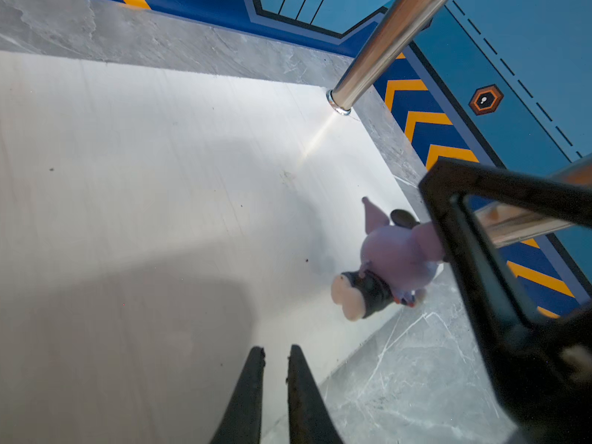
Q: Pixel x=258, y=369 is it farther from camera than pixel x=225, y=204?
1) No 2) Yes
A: 1) No
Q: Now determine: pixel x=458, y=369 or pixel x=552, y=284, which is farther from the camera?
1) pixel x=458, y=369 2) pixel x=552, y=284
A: 2) pixel x=552, y=284
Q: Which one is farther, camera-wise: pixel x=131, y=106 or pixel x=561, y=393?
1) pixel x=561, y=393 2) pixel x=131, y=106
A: 2) pixel x=131, y=106
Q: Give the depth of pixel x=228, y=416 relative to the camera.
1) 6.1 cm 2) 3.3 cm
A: 1) 6.1 cm
